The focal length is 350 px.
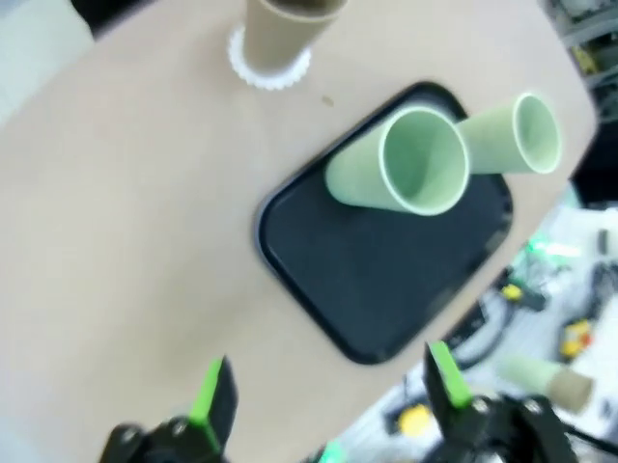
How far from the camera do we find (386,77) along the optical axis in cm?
41.6

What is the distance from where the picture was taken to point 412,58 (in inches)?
16.68

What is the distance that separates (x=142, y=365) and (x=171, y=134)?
26.6 cm

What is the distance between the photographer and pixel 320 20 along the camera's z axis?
22.9cm

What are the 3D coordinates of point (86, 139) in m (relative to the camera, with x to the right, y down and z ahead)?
(-0.248, -0.111, 0.330)

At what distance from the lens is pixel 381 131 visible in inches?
10.03

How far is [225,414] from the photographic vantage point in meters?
0.113

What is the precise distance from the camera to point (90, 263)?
34.2 centimetres

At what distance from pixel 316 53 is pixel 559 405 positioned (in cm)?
74.0

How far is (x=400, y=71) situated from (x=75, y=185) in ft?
1.389

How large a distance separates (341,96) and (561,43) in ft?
1.827

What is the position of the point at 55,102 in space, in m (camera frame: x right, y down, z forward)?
(-0.294, -0.158, 0.314)

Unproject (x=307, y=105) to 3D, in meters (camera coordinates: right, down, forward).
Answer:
(0.000, -0.155, 0.393)

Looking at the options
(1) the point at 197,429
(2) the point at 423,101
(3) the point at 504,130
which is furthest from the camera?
(2) the point at 423,101

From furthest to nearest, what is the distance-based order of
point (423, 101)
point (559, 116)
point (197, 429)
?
1. point (559, 116)
2. point (423, 101)
3. point (197, 429)

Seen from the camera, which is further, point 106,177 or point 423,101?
point 423,101

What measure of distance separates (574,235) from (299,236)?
0.644m

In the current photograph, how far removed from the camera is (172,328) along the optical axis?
14.63 inches

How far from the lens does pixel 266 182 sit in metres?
0.389

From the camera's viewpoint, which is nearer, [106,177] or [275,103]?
[106,177]

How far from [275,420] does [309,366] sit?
0.285 feet

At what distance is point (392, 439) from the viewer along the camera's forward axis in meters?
0.629

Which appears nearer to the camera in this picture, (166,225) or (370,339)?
(166,225)
